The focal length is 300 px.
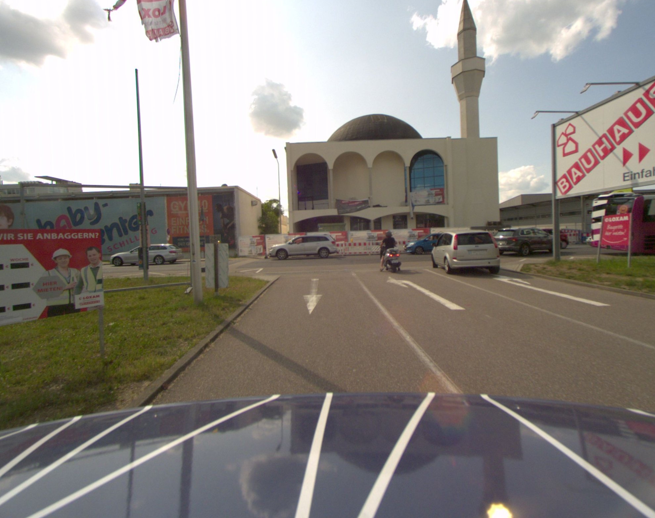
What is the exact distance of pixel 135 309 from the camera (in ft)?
23.3

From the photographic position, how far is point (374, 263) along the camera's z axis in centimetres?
1740

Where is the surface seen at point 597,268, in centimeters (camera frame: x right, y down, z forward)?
(898, 31, 995)

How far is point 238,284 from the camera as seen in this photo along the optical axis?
10464mm

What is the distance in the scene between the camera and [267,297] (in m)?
8.61

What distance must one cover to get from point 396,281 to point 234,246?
25650 millimetres

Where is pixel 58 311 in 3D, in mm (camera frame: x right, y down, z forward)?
(-3097, 592, 3536)

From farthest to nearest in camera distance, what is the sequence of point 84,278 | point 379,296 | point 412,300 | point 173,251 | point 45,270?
point 173,251, point 379,296, point 412,300, point 84,278, point 45,270

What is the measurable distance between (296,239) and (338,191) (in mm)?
17020

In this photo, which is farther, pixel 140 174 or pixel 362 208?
pixel 362 208

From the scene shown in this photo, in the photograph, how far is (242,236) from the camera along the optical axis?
3244cm

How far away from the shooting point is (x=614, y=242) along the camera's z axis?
9701mm

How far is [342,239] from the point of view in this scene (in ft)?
83.8

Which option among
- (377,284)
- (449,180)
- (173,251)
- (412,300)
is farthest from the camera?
(449,180)

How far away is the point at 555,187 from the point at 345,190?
2549 cm

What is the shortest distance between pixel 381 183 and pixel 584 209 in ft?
73.3

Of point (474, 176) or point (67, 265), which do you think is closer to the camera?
point (67, 265)

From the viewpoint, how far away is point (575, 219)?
1339 inches

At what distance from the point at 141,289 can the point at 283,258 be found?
36.5 feet

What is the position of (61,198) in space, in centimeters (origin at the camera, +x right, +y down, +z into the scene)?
(-2860, -651, 3232)

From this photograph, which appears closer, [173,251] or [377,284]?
[377,284]

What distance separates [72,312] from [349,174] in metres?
33.5

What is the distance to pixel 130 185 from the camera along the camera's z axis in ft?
142
